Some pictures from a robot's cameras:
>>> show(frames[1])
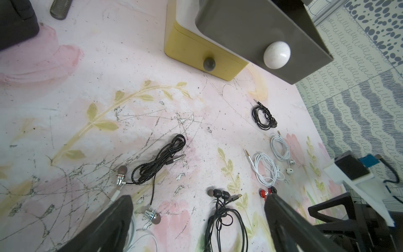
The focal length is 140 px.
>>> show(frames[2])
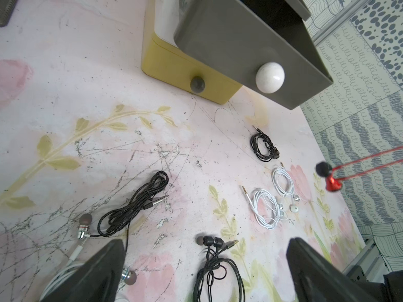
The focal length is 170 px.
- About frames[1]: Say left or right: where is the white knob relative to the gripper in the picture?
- Right
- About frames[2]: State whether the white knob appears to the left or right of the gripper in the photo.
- Right
